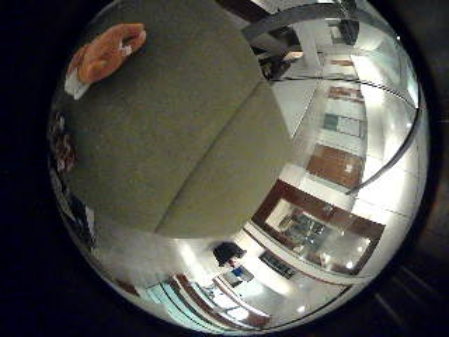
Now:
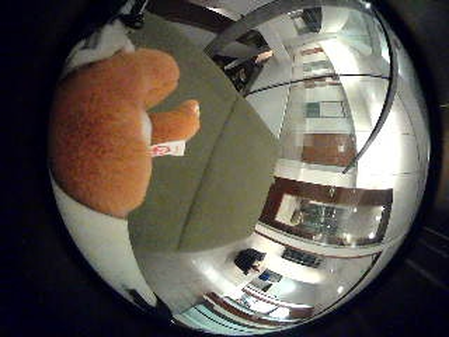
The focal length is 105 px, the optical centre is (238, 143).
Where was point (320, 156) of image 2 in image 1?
[326, 170]
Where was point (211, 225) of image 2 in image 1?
[199, 212]
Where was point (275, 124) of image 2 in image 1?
[292, 124]
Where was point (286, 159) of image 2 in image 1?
[293, 163]
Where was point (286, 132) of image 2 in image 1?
[300, 136]
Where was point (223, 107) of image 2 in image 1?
[245, 86]
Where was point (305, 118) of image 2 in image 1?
[321, 127]
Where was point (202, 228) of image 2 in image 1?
[189, 213]
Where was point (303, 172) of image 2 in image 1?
[306, 181]
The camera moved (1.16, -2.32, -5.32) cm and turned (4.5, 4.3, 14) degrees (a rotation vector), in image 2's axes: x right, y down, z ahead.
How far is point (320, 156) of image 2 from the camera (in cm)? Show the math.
Match in image 1: (326, 170)
Lens distortion: too large to triangulate
Estimated depth ≈ 143.0 cm
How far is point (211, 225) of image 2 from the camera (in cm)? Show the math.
Match in image 1: (199, 212)
Lens distortion: too large to triangulate
Estimated depth ≈ 35.3 cm
